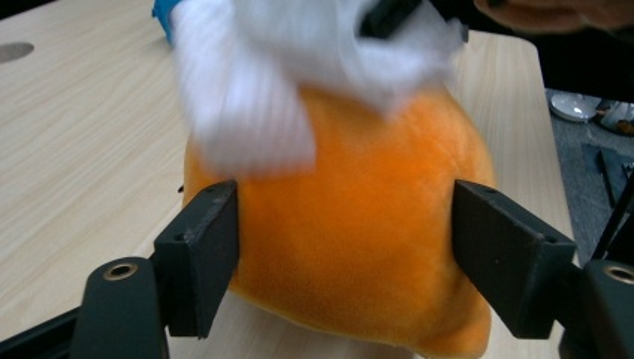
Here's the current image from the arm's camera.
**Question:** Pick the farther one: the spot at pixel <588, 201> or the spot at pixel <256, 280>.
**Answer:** The spot at pixel <588, 201>.

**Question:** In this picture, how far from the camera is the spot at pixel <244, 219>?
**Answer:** 8.9 centimeters.

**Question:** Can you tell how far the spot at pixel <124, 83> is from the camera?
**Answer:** 29.3 centimeters.

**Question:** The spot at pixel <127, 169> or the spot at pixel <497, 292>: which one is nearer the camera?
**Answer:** The spot at pixel <497, 292>.

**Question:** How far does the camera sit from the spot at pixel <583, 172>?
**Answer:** 113.1 centimeters.

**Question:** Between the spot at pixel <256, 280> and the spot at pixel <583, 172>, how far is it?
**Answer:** 141.4 centimeters.

